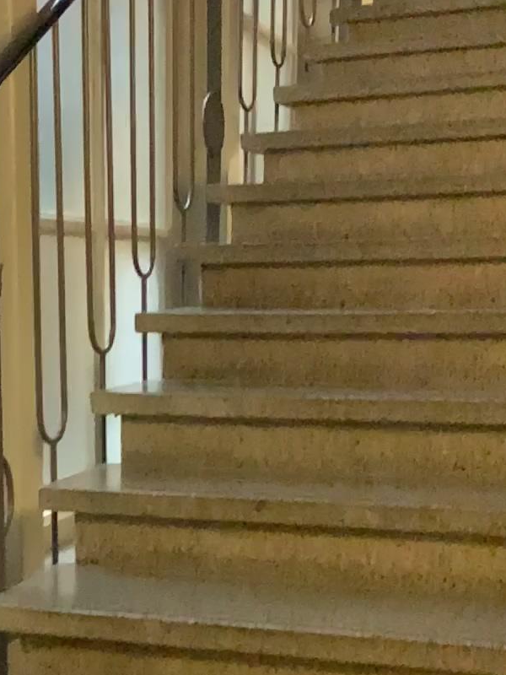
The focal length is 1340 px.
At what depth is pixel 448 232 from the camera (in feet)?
11.7

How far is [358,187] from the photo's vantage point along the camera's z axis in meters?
3.86

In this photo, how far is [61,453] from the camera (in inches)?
121

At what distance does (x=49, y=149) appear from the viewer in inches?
128

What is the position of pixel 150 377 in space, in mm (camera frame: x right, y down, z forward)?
(-235, 92, 3089)

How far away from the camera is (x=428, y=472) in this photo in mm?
2675

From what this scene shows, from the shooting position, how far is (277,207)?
383 cm

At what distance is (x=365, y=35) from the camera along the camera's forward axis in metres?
4.77

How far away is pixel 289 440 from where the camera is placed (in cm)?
282

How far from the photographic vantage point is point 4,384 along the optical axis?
2735 mm
